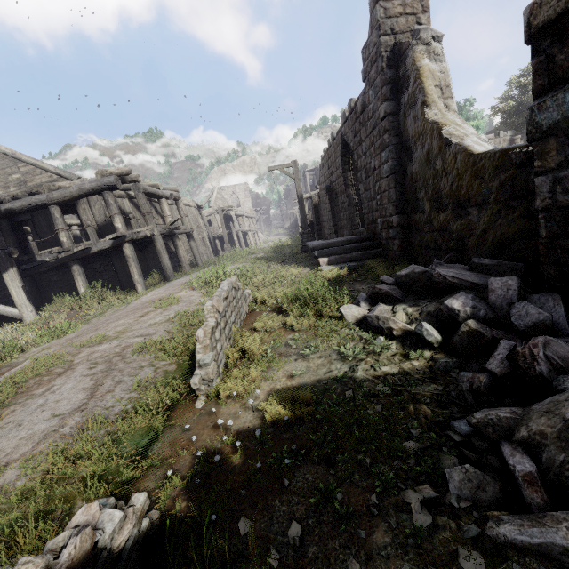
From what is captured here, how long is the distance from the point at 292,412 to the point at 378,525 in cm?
127

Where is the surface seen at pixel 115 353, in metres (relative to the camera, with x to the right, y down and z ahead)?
(-3.14, 1.28, 5.27)

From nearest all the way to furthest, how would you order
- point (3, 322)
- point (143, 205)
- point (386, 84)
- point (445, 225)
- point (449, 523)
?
point (449, 523), point (445, 225), point (386, 84), point (3, 322), point (143, 205)

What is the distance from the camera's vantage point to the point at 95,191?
11445 millimetres

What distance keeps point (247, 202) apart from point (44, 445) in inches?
2123

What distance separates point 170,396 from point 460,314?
3848 millimetres

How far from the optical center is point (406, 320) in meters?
4.38

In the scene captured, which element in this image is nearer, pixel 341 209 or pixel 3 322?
pixel 3 322

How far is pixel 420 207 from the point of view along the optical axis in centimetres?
710

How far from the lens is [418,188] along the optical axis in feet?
22.7

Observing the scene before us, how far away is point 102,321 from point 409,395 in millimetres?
7763

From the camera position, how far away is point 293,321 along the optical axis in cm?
528

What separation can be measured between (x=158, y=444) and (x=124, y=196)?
16453 millimetres

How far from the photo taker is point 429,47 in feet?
20.0

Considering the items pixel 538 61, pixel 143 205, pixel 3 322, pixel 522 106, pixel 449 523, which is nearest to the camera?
pixel 449 523

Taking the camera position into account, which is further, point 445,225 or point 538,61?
point 445,225

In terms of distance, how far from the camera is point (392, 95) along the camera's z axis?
7234 millimetres

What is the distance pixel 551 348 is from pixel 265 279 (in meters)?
7.91

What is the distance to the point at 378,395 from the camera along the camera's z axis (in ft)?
10.5

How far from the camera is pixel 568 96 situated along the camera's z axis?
296cm

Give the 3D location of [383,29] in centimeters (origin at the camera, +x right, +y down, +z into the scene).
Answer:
(242, -623, 696)

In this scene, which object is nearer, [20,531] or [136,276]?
[20,531]

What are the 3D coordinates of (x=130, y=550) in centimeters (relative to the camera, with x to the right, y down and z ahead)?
(-100, 173, 185)
